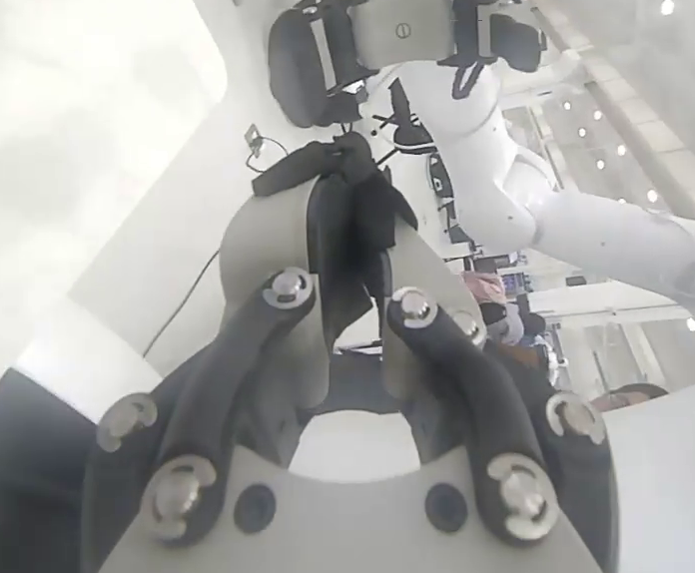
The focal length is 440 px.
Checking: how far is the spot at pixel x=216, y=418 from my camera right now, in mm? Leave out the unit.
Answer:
76
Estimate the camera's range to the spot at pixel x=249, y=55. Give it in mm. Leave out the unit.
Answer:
1881
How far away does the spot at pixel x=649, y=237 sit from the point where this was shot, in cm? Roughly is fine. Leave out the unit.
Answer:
48
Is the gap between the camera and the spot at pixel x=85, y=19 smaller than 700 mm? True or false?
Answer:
True.
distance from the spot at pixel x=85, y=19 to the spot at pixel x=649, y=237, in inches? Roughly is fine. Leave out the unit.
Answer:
24
